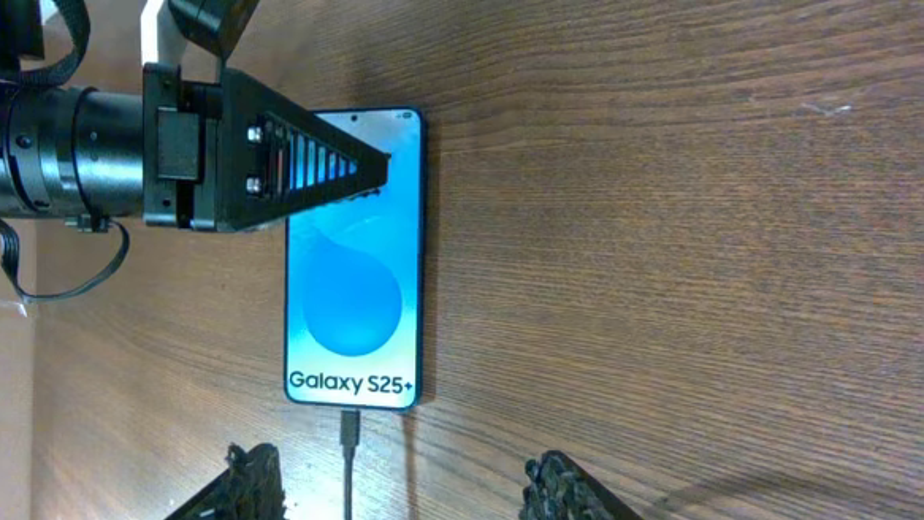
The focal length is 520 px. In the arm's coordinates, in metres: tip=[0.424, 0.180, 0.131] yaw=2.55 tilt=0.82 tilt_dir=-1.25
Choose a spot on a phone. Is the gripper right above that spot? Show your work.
Phone: pixel (355, 238)
Going straight down, the gripper lands at: (644, 383)
Offset right in the image ~ -0.143 m
Offset up in the image ~ 0.065 m
Image right, in the arm's axes = (cos(yaw), sin(yaw)) = (cos(2.55), sin(2.55)) = (-0.830, 0.558)
Image up, in the arm's axes = (-sin(yaw), cos(yaw)) = (-0.558, -0.830)
Move = offset right * image right + offset up * image up = -0.143 * (-0.830, 0.558) + 0.065 * (-0.558, -0.830) = (0.082, -0.134) m
New position = tip + move = (0.424, 0.180) + (0.082, -0.134) = (0.506, 0.046) m
Distance to move = sqrt(0.082**2 + (-0.134)**2) = 0.157 m
Lined up (within 0.02 m)? 0.157 >= 0.02, so no
